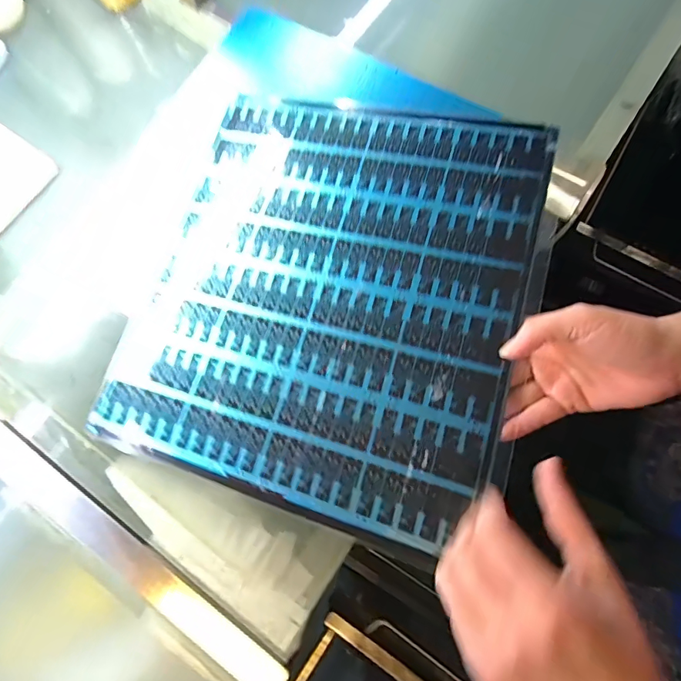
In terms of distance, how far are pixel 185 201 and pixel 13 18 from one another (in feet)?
1.123

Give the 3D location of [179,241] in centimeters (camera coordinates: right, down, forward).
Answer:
(-16.3, -10.2, 43.8)

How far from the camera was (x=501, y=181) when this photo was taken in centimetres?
38.2

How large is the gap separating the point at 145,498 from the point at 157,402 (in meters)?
0.085

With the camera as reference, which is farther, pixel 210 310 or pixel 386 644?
pixel 386 644

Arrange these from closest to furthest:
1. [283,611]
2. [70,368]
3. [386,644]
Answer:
[283,611]
[70,368]
[386,644]

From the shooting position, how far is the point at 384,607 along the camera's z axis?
538 mm

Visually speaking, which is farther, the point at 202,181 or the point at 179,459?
the point at 202,181

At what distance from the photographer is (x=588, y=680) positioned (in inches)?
7.99

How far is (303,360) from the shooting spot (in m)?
0.377

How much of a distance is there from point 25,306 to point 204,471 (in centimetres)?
25.9

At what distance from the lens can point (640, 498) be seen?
489 millimetres

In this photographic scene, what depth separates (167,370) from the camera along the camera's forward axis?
0.403 metres

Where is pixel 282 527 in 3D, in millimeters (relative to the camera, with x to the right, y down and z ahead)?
(-50, 162, 393)

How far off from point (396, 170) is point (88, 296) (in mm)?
332

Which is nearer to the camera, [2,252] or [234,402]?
[234,402]

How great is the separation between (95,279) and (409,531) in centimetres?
37.9

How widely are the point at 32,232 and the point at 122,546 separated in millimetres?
327

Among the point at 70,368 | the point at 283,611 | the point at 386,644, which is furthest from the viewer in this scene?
the point at 386,644

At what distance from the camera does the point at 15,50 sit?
20.94 inches

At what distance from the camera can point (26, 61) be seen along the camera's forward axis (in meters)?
0.547

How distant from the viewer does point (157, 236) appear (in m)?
0.444

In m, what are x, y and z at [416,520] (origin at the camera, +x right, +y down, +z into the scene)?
(0.056, 0.130, 0.326)
